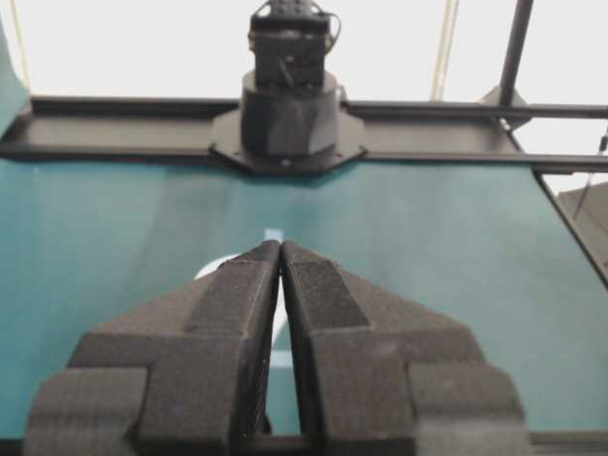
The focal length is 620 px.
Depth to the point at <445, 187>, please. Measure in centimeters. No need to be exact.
Around 70 cm.

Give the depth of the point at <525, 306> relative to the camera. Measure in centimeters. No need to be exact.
52 cm.

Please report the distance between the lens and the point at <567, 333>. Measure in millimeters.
Roughly 490 mm.

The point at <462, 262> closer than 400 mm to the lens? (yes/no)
no

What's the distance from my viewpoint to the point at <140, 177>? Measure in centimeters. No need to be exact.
It's about 71 cm away.

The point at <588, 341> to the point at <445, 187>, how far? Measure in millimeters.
Close to 262 mm.

